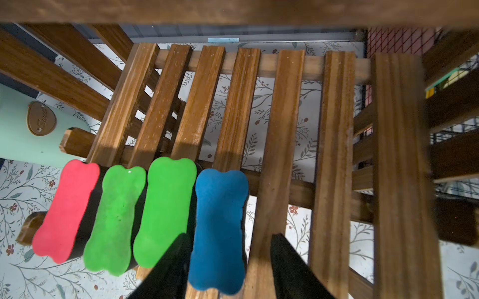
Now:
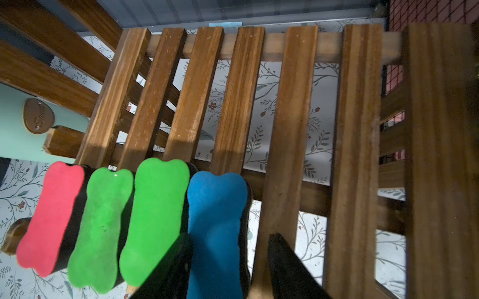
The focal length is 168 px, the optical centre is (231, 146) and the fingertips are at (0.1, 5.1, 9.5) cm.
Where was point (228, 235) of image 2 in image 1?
[231, 222]
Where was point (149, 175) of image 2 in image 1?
[161, 171]
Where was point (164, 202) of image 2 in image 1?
[174, 194]
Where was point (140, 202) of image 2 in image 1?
[152, 195]
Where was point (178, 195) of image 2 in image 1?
[187, 188]
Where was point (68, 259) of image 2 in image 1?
[84, 246]
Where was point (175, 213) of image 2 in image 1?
[184, 204]
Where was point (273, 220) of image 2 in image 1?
[267, 211]
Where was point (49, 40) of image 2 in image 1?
[73, 52]
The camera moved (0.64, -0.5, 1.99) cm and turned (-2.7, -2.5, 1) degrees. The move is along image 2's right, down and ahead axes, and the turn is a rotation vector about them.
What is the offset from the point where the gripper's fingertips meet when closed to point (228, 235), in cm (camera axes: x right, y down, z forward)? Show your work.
In image 1: (231, 222)
Lens distortion: small
With the camera's turn undone = (231, 222) rotated by (2.7, 2.5, -1) degrees = (239, 213)
Parallax in y = 213 − 235 = -22 px
Pixels from centre = 213 − 146 = 67 px
Depth = (focal length × move down − pixels from centre × move ahead) / parallax = (168 × (-0.5) − 67 × 1.99) / (-22) = (-84 − 133.33) / (-22) = -217.33 / (-22) = 9.9 cm
Right of the camera ≈ -0.2 cm
Down from the camera ≈ 4.9 cm
Offset = (right, down, depth) − fingertips = (-0.2, 4.9, 9.9) − (0.1, 5.1, 9.5) = (-0.3, -0.2, 0.4) cm
Between the fingers? yes
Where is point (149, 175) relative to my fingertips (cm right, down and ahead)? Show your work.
In image 1: (161, 171)
Lens distortion: small
With the camera's turn undone = (161, 171) rotated by (2.7, 2.5, -1) degrees = (170, 164)
Parallax in x = 170 − 149 = 21 px
Pixels from centre = 170 − 231 = -61 px
Depth = (focal length × move right − pixels from centre × move ahead) / parallax = (168 × 0.64 − (-61) × 1.99) / 21 = (107.52 − (-121.39)) / 21 = 228.91 / 21 = 10.9 cm
Right of the camera ≈ -5.3 cm
Down from the camera ≈ 1.7 cm
Offset = (right, down, depth) − fingertips = (-5.3, 1.7, 10.9) − (0.1, 5.1, 9.5) = (-5.4, -3.4, 1.4) cm
Between the fingers? no
